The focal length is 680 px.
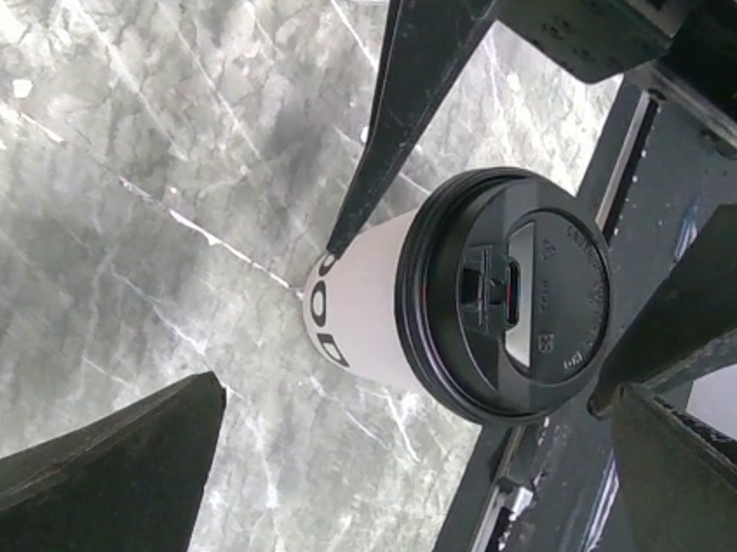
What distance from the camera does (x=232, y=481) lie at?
0.947 ft

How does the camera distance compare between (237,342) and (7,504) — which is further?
(237,342)

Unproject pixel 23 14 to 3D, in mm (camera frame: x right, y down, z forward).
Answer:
(-124, -94, 265)

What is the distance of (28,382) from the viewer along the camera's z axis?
0.836 ft

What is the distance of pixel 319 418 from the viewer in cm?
31.1

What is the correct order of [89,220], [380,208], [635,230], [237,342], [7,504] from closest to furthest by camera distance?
1. [7,504]
2. [89,220]
3. [237,342]
4. [380,208]
5. [635,230]

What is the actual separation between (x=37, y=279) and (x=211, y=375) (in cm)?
14.4

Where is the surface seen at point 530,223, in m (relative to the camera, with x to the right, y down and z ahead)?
(0.054, -0.017, 0.225)

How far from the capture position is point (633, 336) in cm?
19.7

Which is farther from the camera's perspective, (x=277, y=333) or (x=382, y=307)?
(x=277, y=333)

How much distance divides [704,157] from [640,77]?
339 millimetres

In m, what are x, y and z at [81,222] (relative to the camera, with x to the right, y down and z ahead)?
(-0.107, -0.020, 0.268)

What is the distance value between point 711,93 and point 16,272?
236 millimetres

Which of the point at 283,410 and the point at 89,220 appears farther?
the point at 283,410

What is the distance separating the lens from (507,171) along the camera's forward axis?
0.23m

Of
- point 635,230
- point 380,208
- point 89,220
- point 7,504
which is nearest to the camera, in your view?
point 7,504

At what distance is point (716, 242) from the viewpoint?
187mm

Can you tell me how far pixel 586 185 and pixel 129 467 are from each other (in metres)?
0.36

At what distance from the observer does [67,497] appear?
0.304 feet

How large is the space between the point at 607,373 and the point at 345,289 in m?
0.10

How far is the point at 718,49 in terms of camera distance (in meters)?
0.16

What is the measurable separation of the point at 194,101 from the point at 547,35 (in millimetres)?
168

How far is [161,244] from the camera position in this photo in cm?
28.2
